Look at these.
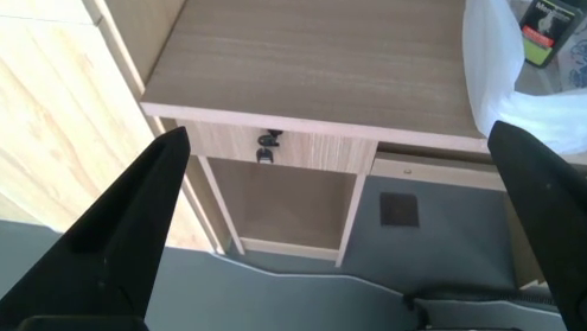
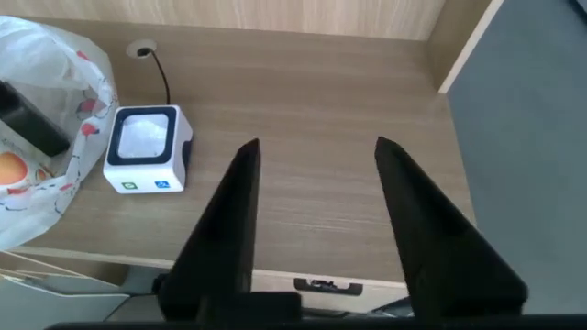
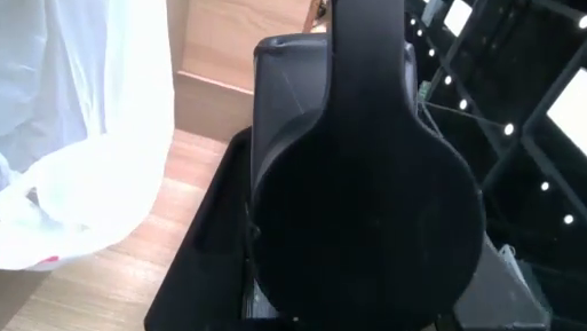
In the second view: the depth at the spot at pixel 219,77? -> 546 millimetres
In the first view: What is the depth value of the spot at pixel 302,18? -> 593 millimetres
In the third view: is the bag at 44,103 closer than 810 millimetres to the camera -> yep
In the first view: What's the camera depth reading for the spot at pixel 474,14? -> 524 millimetres
